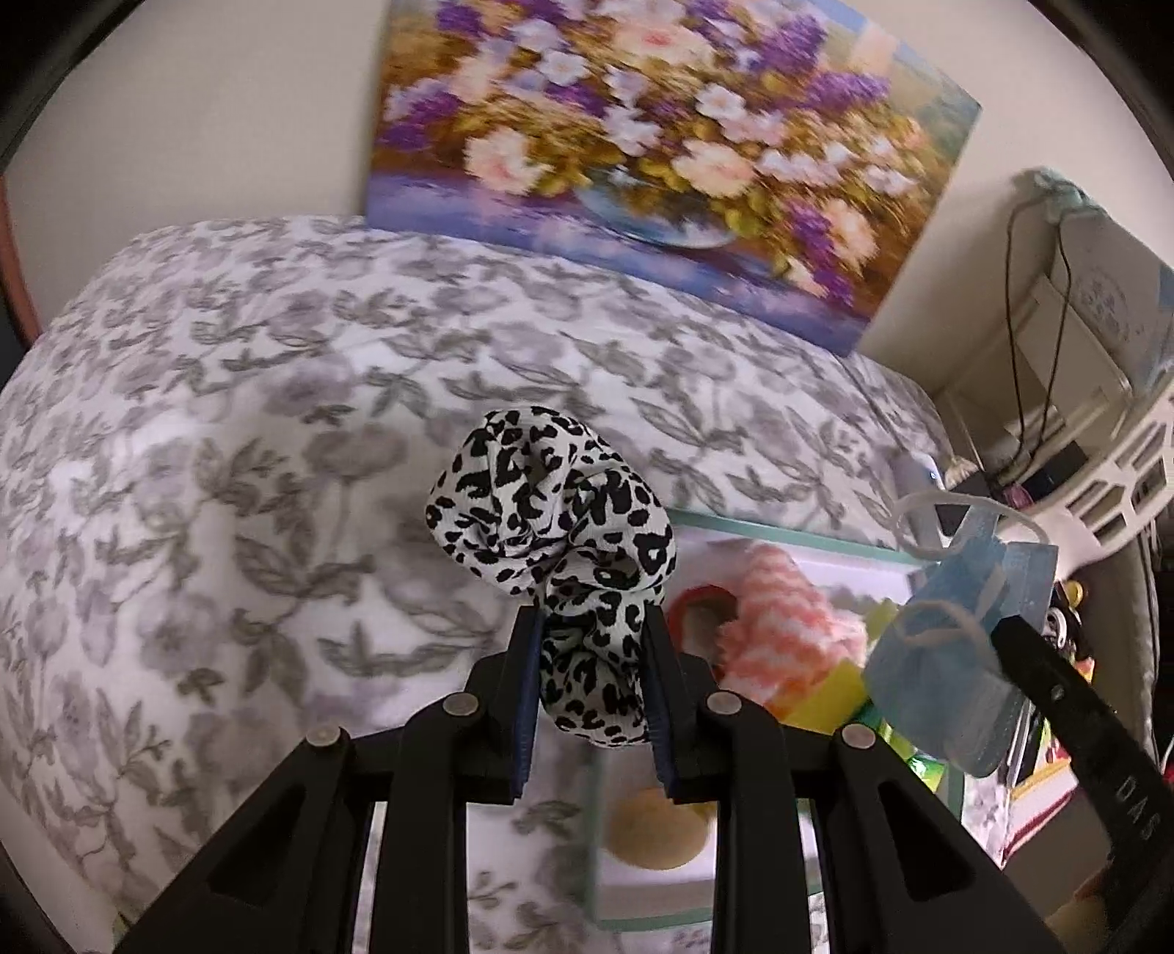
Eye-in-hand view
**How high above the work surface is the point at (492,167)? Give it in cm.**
about 8.5 cm

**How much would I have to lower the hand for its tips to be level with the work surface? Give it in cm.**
about 11.2 cm

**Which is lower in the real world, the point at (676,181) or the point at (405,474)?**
the point at (405,474)

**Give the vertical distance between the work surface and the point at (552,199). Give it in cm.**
about 6.2 cm

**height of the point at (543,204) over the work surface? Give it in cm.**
about 5.4 cm

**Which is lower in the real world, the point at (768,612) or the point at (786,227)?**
the point at (768,612)

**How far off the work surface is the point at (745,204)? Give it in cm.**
about 11.9 cm

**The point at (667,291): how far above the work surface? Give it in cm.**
about 0.0 cm

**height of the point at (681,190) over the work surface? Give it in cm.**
about 10.8 cm

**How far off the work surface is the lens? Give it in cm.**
about 23.9 cm

